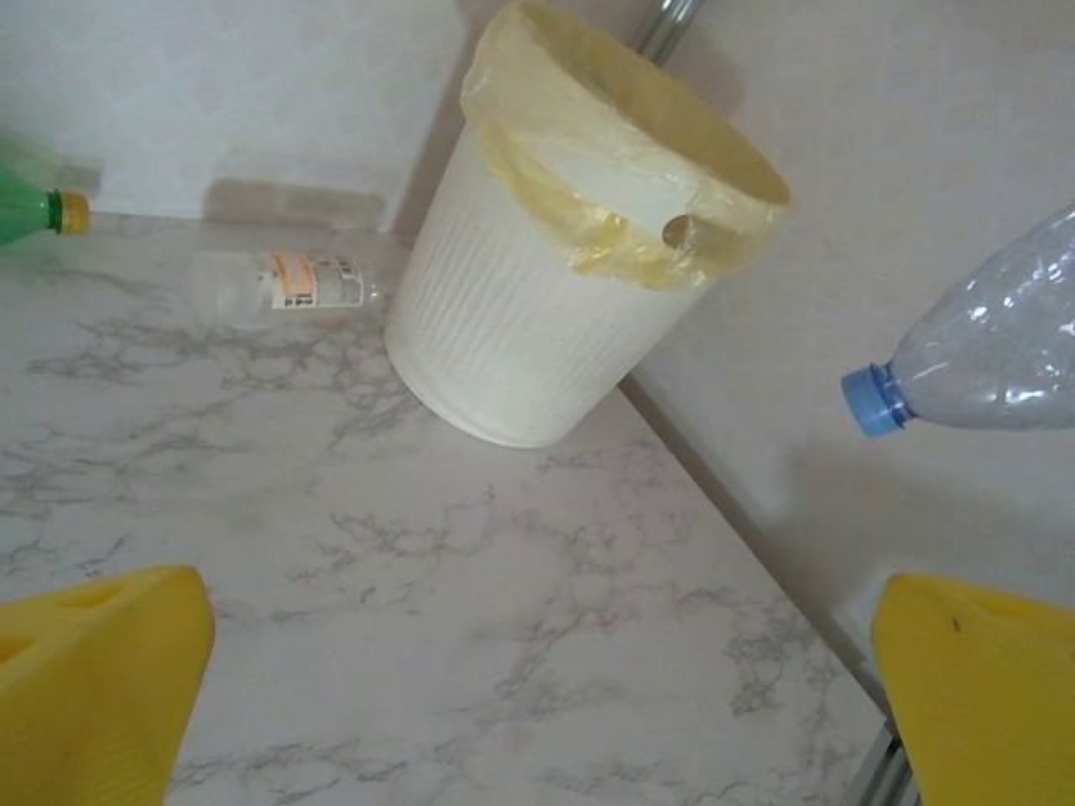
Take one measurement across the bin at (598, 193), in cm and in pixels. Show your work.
Real size ≈ 38.0 cm
Edge pixels: (442, 415), (666, 74)
Size in the image = √((666 − 442)² + (415 − 74)²) = 408 px
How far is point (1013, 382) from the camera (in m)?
0.243
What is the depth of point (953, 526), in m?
0.622
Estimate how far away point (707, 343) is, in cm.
77.1
